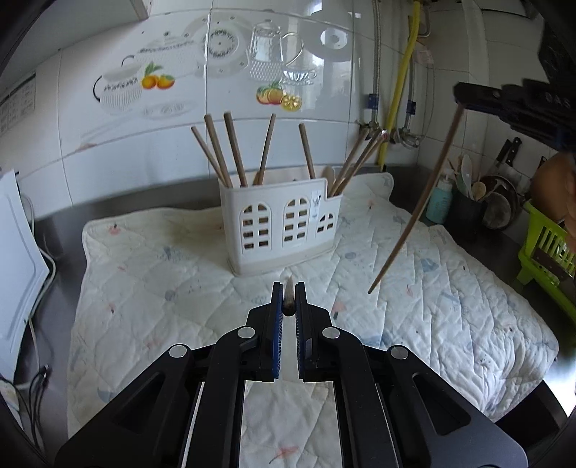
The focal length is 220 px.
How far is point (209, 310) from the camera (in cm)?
27.0
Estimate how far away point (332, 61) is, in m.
0.386
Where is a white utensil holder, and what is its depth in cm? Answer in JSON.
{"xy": [280, 223], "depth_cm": 31.7}
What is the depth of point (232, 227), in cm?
29.4
